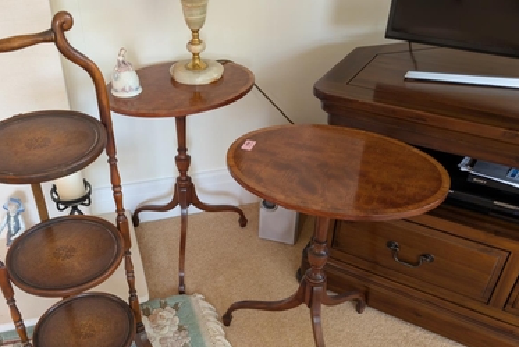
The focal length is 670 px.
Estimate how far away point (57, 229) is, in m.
1.553
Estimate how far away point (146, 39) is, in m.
1.894
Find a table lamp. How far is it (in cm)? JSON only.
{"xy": [192, 3], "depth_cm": 165.9}
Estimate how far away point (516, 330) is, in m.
1.595
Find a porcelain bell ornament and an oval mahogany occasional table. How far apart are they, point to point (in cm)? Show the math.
Porcelain bell ornament: pixel (124, 77), depth: about 168.1 cm
Oval mahogany occasional table: pixel (331, 195), depth: about 135.7 cm
Gap in the image plane: about 54.2 cm
Depth gap = 168.1 - 135.7 = 32.4 cm
Straight-line distance = sqrt(gap in the image plane^2 + depth gap^2) = sqrt(54.2^2 + 32.4^2) = 63.1 cm
